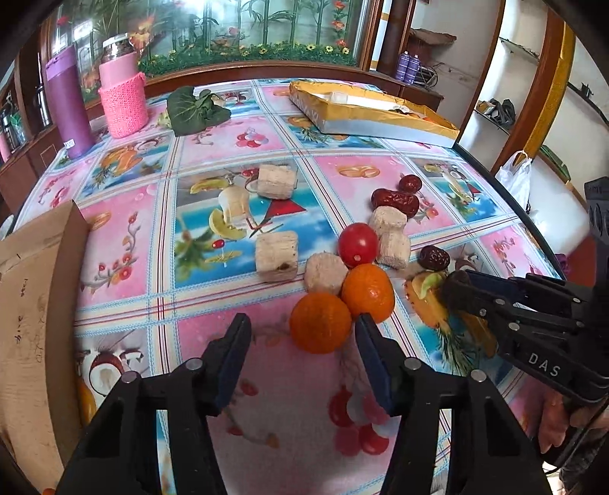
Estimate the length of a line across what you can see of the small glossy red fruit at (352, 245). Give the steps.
Physical size ≈ 2.7 cm
Edges: (338, 249), (378, 239)
Size in pixels = √((378 - 338)² + (249 - 239)²) = 41 px
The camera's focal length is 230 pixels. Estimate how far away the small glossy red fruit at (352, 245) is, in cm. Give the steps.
Depth = focal length × physical size / size in pixels = 230 × 2.7 / 41 = 15.1 cm
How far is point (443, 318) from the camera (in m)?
0.145
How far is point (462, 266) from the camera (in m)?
0.177
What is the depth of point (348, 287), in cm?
12.5
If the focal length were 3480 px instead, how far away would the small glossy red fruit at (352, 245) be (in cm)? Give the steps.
Depth = focal length × physical size / size in pixels = 3480 × 2.7 / 41 = 229.2 cm
